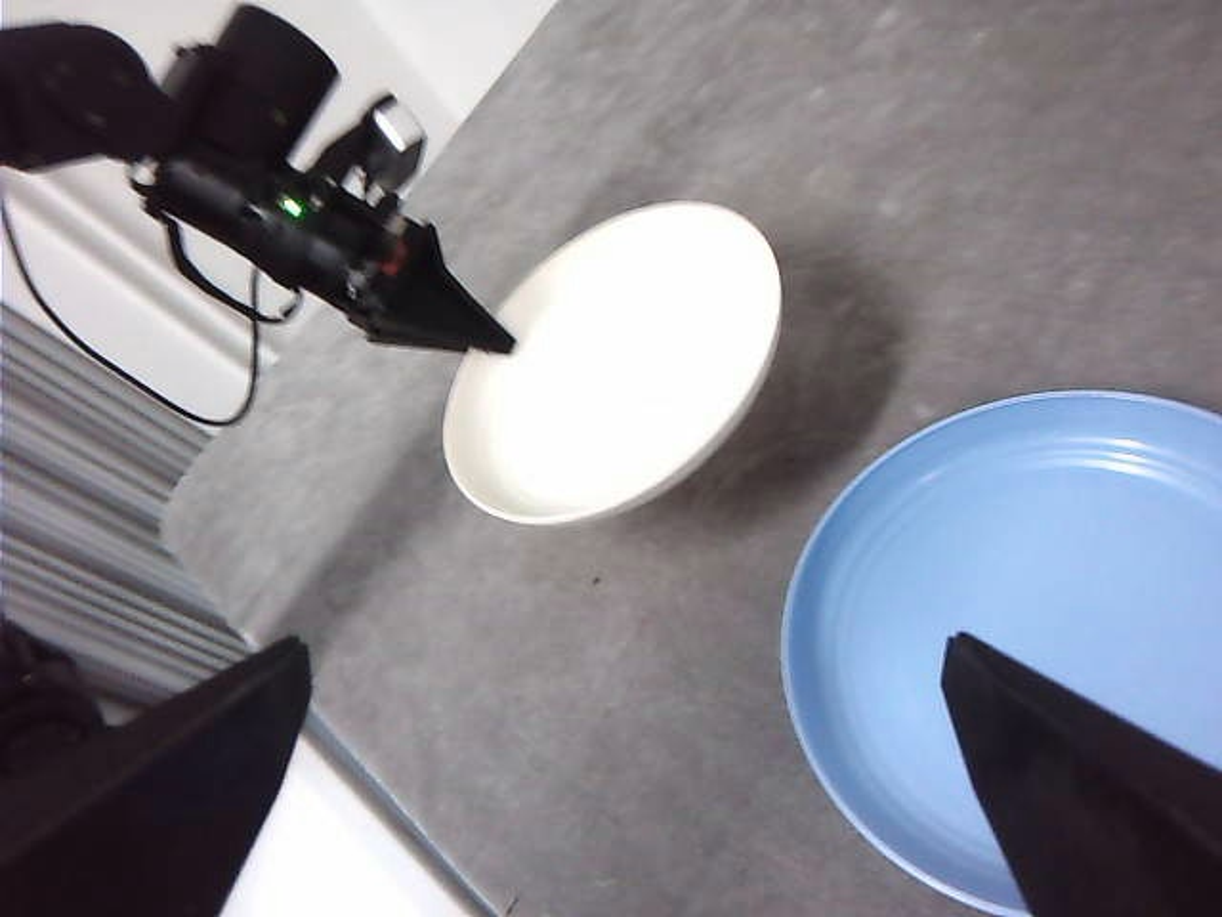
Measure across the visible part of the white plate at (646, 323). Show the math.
Physical size ≈ 18.5 cm
Edges: (479, 505), (755, 230)
Apparent size = sqrt((755 - 479)^2 + (505 - 230)^2) = 390 px
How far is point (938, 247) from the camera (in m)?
0.447
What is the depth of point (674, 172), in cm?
60.7
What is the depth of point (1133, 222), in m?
0.395
